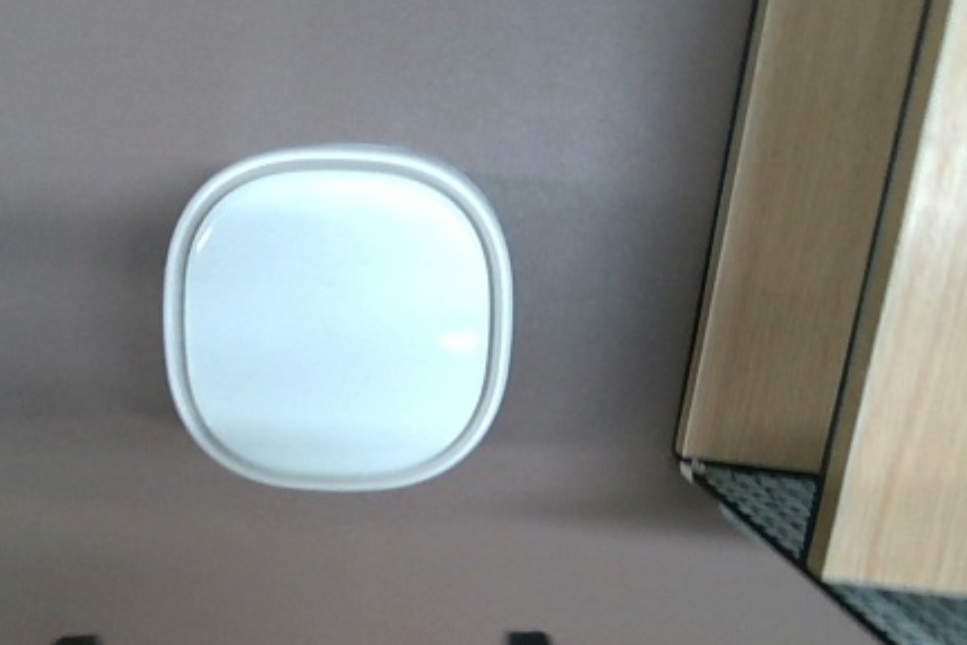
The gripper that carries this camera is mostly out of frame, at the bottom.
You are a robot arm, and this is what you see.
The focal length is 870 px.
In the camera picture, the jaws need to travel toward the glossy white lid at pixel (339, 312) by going up.
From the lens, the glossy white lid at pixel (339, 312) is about 32.5 centimetres away.
